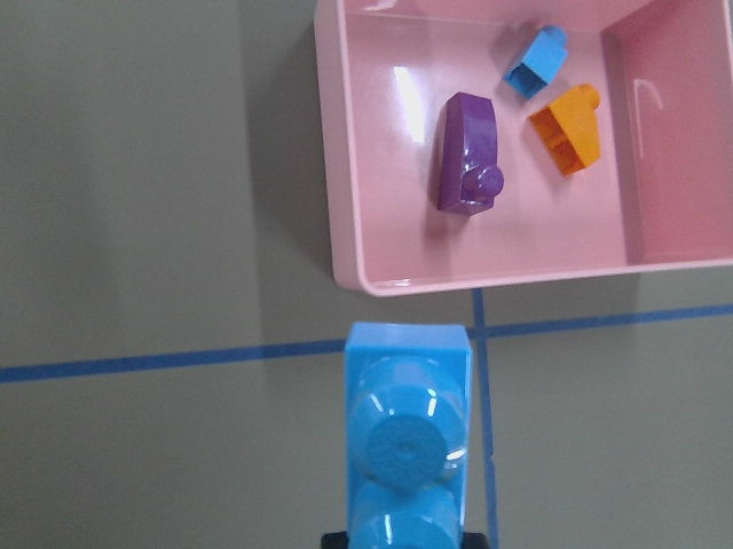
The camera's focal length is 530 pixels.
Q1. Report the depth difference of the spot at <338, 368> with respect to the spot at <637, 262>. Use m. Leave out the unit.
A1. -0.089

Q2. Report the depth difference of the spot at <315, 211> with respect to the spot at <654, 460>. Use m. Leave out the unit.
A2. -0.081

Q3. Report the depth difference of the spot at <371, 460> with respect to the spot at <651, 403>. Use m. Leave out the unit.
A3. -0.370

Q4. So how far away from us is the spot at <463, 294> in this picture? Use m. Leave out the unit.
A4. 0.447

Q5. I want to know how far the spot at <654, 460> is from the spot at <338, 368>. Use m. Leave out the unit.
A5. 0.317

